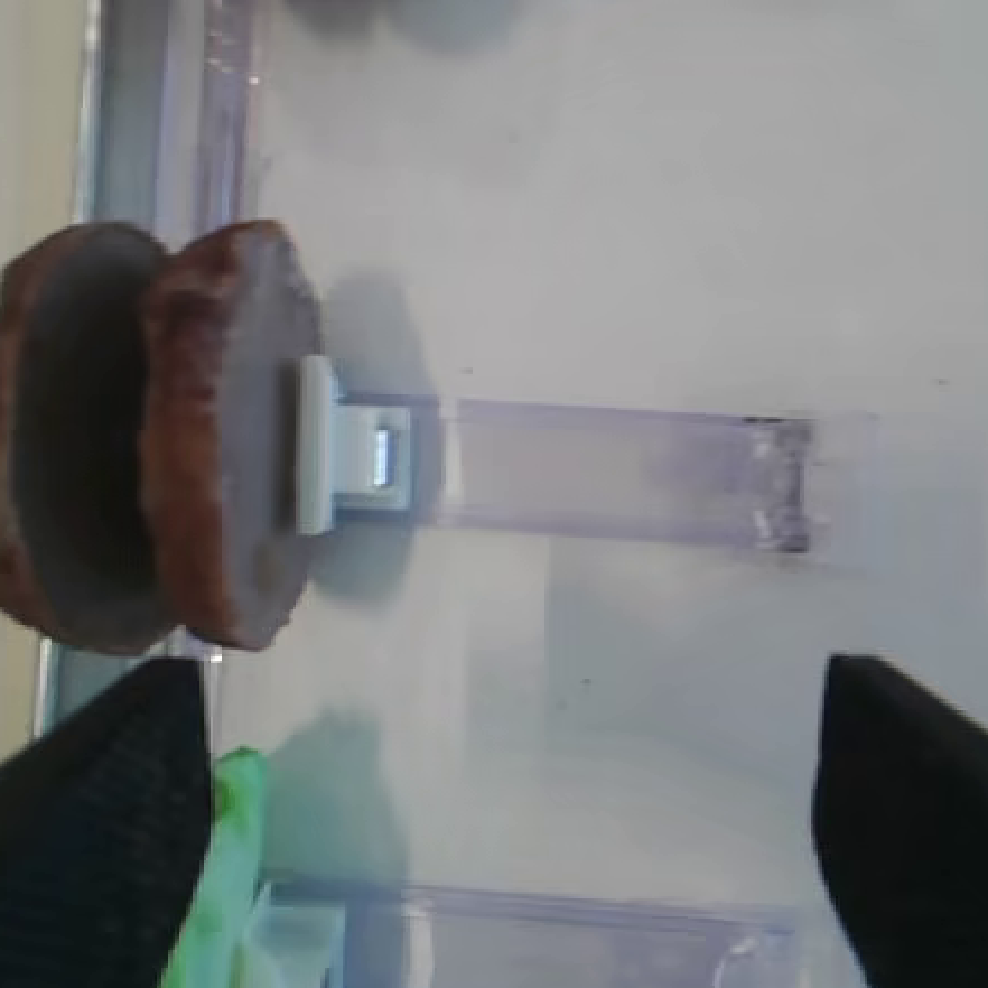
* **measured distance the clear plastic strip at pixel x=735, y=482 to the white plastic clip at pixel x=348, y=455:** 10.0 cm.
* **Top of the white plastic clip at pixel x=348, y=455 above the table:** 5.0 cm.
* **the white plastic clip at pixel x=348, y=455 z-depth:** 24.5 cm.
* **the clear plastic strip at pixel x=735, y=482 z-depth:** 28.0 cm.
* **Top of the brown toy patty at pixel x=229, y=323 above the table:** 9.6 cm.
